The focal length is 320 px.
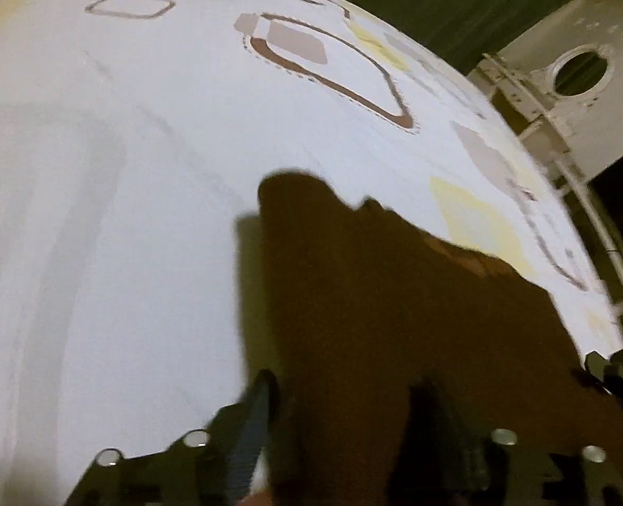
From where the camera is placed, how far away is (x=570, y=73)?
1.787 metres

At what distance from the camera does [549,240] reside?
45.1 cm

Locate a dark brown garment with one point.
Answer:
[388, 308]

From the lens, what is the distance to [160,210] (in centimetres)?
13.8

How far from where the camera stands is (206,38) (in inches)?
10.21

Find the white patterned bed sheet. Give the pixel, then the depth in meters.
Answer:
[83,203], 0.119 meters

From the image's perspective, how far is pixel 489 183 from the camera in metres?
0.407

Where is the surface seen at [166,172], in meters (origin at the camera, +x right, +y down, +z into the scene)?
(-0.075, -0.043, 0.151)

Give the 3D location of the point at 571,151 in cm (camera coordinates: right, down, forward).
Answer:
(177.0, -79.4, 162.0)

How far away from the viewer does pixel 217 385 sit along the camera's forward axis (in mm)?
108

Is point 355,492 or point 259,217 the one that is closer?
point 355,492

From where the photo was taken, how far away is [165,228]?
0.441ft

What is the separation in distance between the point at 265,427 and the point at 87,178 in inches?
5.44

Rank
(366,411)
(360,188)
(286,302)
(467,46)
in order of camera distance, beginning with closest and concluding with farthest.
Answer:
(366,411) → (286,302) → (360,188) → (467,46)

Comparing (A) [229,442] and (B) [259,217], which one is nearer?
(A) [229,442]

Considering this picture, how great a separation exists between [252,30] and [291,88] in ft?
0.487

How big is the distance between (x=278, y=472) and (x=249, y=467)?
26mm

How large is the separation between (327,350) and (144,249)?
8.7 centimetres

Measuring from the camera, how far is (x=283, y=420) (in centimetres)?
10.1
